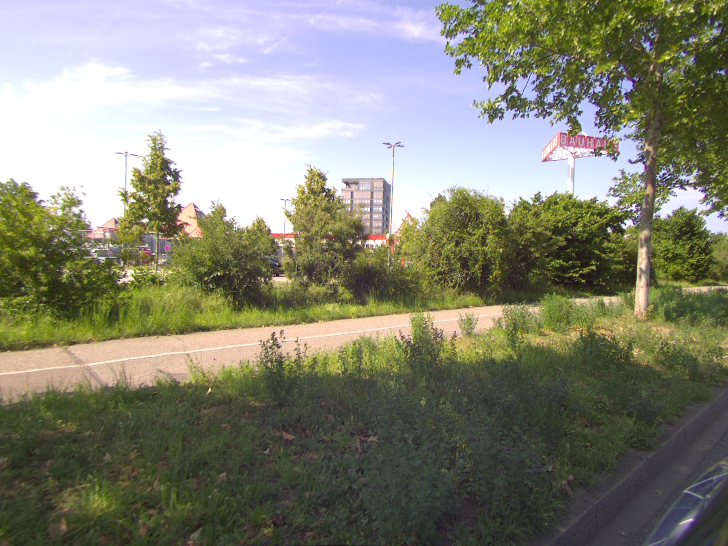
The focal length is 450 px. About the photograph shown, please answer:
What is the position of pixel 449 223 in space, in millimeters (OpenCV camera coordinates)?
(3184, -1797, 17213)

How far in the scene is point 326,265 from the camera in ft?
43.3

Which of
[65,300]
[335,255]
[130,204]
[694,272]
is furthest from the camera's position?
[694,272]

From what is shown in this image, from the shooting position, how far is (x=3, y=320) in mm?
7778

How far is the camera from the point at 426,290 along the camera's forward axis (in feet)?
50.6

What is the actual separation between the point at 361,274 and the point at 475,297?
167 inches

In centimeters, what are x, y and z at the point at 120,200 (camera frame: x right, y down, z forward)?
(-931, -265, 1668)

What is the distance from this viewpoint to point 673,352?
21.8ft

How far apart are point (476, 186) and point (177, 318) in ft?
37.6

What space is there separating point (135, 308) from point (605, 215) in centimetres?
2267

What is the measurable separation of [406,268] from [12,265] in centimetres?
1122

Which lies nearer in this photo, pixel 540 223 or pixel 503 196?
pixel 503 196

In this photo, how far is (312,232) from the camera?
13393 millimetres

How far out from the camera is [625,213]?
2498 cm

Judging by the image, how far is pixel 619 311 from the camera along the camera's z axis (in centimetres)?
1273

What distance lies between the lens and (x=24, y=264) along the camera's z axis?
806 centimetres

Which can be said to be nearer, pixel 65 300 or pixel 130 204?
pixel 65 300

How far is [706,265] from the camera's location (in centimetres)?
4007

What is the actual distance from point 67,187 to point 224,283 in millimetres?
3960

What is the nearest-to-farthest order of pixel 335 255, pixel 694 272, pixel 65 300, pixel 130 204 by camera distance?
pixel 65 300
pixel 335 255
pixel 130 204
pixel 694 272

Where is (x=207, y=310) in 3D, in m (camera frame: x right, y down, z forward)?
(-3.57, 0.83, 10.11)

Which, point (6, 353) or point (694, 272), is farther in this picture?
point (694, 272)

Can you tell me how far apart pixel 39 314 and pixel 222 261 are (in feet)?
13.0
